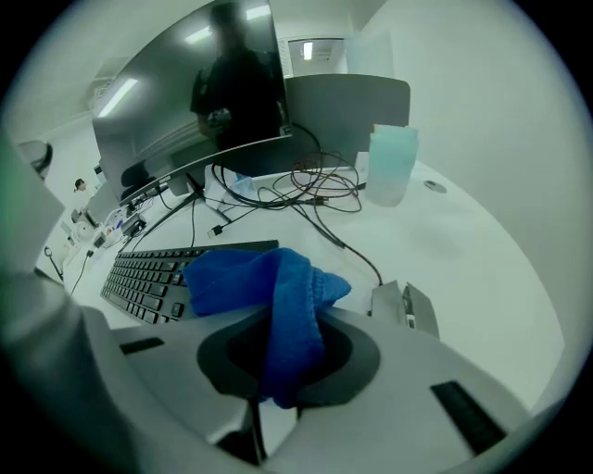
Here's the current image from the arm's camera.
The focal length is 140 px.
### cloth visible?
Yes

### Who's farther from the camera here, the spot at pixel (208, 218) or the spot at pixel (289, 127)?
spot at pixel (208, 218)

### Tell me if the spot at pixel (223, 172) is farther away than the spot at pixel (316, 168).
No

